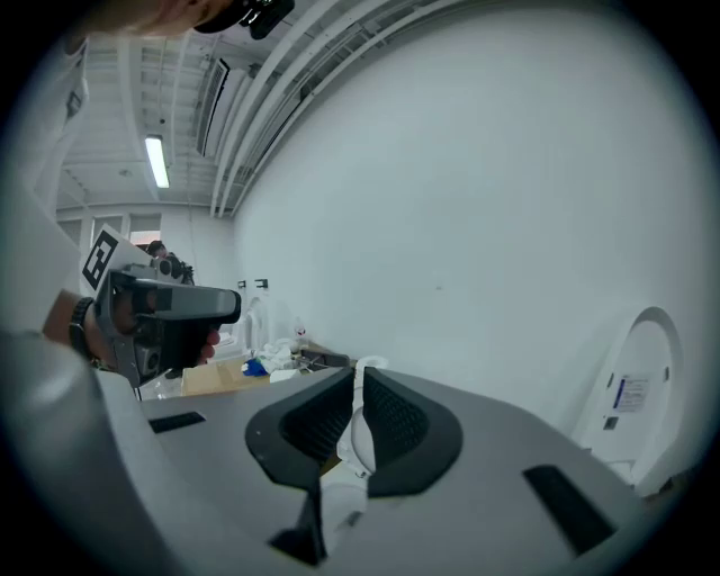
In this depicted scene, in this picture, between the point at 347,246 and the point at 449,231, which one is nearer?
the point at 449,231

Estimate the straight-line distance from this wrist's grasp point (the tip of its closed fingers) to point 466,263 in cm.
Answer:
54.0

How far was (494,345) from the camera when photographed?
0.443m

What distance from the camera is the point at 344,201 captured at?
2.752 feet

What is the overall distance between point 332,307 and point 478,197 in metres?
0.852

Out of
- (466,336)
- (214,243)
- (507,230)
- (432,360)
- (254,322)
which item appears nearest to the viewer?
(507,230)

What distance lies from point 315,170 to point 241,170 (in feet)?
5.564

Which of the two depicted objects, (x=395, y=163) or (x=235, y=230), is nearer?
(x=395, y=163)

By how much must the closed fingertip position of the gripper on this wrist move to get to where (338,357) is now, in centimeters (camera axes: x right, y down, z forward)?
(-9.2, 27.3, 62.8)

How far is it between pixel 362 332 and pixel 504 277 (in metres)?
0.632

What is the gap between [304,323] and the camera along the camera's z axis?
3.914 ft

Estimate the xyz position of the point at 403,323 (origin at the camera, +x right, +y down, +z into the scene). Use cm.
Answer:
(17.6, 15.4, 66.8)

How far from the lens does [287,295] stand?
53.07 inches

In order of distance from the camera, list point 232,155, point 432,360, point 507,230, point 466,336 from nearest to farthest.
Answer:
point 507,230
point 466,336
point 432,360
point 232,155

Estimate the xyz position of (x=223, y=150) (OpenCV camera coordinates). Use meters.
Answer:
(-1.473, -1.462, 1.238)

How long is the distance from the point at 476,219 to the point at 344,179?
2.244ft

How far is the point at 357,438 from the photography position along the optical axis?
44.9 cm

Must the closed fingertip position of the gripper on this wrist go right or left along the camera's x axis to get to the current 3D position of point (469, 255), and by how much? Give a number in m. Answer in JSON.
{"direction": "right", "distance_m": 0.360}

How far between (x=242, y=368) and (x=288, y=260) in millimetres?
846

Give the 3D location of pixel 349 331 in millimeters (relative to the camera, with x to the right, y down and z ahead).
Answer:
(-56, 243, 881)

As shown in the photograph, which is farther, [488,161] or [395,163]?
[395,163]

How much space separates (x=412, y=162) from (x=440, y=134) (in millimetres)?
160

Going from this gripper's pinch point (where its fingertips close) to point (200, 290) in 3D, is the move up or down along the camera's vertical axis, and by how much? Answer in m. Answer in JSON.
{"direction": "up", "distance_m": 0.048}

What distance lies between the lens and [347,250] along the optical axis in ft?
2.783

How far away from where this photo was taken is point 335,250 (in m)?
0.905

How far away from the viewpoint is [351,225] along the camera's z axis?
817 mm

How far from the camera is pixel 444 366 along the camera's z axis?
0.556 m
